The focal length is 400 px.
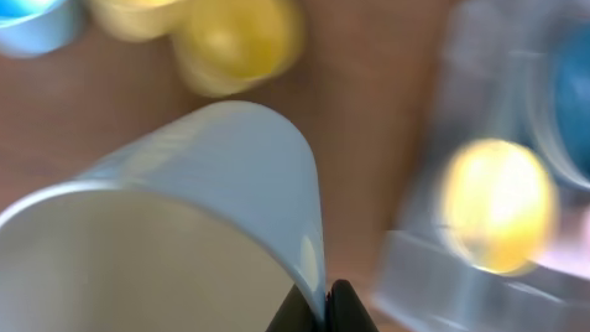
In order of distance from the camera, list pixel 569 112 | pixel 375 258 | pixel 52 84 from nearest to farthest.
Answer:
pixel 52 84, pixel 375 258, pixel 569 112

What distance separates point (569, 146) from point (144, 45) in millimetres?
456

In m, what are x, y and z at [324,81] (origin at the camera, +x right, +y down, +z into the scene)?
(0.029, -0.082, 0.386)

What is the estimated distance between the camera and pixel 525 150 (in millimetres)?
371

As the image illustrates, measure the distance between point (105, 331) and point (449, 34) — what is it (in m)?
0.441

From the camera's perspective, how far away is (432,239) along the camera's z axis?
0.409m

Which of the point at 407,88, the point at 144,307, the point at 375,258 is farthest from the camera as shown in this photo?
the point at 407,88

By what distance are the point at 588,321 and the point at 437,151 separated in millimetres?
297

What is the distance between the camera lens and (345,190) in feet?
1.256

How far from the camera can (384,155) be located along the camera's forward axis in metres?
0.400

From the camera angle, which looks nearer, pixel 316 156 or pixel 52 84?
pixel 52 84

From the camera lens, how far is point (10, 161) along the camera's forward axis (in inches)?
11.71

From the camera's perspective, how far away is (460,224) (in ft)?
1.172

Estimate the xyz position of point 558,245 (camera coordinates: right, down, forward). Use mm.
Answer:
(266, 81, 392)

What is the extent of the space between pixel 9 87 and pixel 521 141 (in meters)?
0.438

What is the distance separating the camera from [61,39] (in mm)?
296

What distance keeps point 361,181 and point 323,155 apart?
0.047 meters

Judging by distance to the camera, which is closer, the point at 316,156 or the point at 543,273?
the point at 316,156

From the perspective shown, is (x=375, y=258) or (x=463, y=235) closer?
(x=463, y=235)

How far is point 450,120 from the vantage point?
16.98 inches

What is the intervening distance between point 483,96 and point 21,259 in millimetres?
459

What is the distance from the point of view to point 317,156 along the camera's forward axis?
376 millimetres

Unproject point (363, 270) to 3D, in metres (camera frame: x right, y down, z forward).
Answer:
(0.065, 0.099, 0.381)
